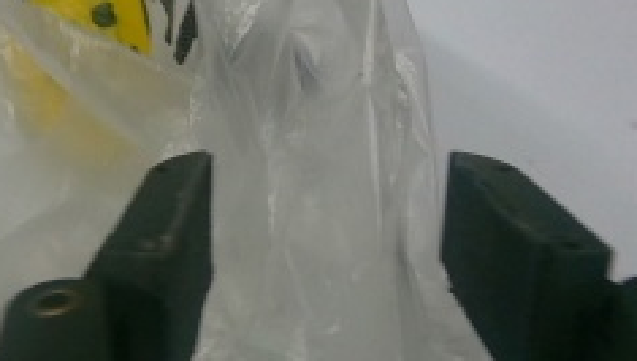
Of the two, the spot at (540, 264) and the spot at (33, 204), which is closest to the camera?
spot at (540, 264)
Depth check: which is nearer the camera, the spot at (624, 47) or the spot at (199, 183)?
spot at (199, 183)
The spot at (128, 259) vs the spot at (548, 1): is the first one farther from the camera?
Nope.
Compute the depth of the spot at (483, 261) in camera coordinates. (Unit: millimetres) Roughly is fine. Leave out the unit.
91
